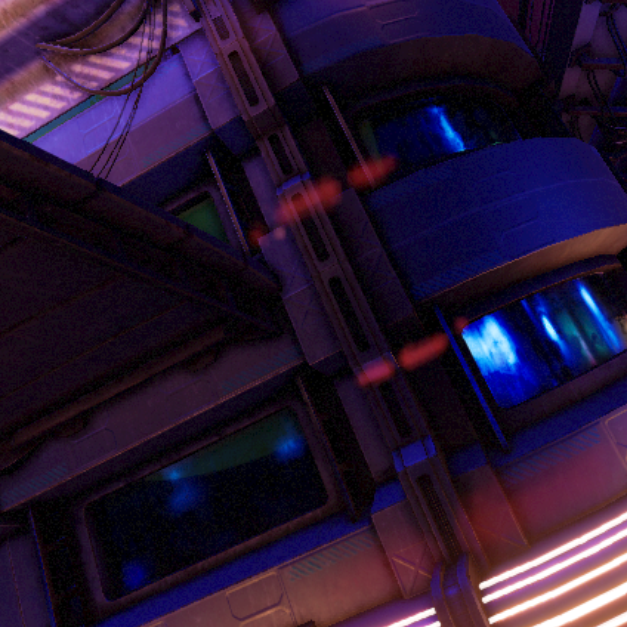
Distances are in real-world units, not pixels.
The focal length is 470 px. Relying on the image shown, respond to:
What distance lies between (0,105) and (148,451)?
489 centimetres

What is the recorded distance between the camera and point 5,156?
2.39 meters

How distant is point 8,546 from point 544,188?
7705 mm

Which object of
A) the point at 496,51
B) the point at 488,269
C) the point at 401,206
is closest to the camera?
the point at 488,269

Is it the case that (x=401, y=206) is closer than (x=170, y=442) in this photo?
Yes

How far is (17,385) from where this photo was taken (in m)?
4.98

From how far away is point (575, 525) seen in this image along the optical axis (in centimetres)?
387

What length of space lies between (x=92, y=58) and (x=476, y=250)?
5.39 meters

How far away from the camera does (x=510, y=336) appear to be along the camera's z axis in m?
5.16

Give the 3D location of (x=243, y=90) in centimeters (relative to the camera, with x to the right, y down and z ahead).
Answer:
(-76, -252, 534)

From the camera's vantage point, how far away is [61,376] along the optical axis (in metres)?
5.14

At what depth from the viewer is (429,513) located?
4.09 m

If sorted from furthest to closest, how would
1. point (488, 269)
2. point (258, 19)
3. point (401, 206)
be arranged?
point (258, 19)
point (401, 206)
point (488, 269)

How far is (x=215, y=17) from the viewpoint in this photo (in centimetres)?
568

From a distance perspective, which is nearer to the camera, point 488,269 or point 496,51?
point 488,269

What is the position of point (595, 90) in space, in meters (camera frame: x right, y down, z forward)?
(5.53, -4.37, 8.40)

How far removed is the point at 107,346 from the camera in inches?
193

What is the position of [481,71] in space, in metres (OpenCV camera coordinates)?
(2.39, -3.43, 6.26)

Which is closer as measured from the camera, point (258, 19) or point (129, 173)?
point (258, 19)

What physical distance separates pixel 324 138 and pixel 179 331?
284 centimetres

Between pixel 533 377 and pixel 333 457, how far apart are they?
2341 millimetres

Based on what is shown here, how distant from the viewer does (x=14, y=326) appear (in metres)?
4.01

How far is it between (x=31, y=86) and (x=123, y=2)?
1.68 metres
